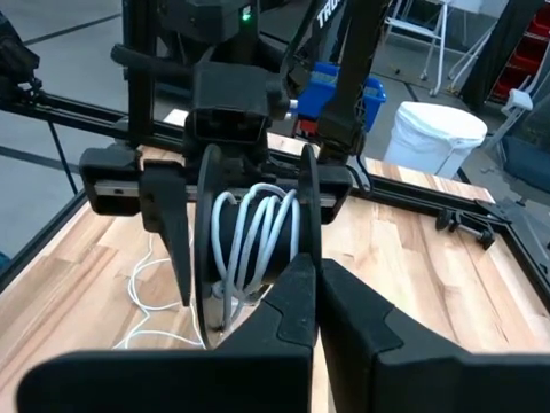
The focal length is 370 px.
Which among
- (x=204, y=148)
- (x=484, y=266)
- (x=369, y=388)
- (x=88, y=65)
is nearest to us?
(x=369, y=388)

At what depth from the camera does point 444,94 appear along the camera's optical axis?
4127mm

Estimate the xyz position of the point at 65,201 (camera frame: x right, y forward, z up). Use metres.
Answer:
(-0.905, 1.615, 0.022)

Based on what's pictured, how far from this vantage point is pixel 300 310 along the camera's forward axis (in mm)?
71

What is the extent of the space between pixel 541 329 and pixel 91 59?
3.196 meters

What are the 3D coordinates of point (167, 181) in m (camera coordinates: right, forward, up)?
(-0.066, 0.232, 0.015)

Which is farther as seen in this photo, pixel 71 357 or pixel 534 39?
pixel 534 39

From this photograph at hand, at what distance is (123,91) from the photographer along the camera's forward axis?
2516mm

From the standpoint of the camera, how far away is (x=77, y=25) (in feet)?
10.983

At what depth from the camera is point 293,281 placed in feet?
0.282

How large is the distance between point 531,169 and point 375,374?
211.6cm

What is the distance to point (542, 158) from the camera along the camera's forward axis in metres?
1.879

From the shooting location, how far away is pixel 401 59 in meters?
4.898

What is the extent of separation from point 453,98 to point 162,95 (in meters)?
3.165

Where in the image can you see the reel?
(205, 231)

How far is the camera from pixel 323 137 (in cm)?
66.2

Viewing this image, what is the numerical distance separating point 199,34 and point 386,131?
9.496 ft

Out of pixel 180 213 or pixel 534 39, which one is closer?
pixel 180 213
